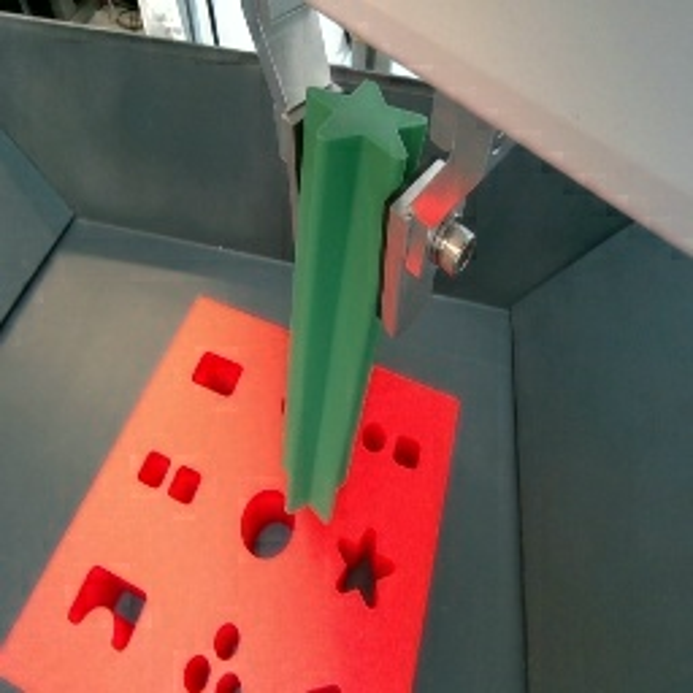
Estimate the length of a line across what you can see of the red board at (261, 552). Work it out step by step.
Physical size: about 22.9 cm
Edge pixels: (93, 485), (422, 617)
Size in the image = sqrt((422 - 93)^2 + (617 - 485)^2) = 354 px
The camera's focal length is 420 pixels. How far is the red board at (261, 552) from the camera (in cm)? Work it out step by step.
Distance from the camera = focal length * physical size / size in the image = 420 * 22.9 / 354 = 27.2 cm
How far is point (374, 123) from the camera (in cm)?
12.1
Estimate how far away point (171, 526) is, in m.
0.278
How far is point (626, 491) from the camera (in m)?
0.282
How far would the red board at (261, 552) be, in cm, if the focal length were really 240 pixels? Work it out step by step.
Distance from the camera = focal length * physical size / size in the image = 240 * 22.9 / 354 = 15.5 cm
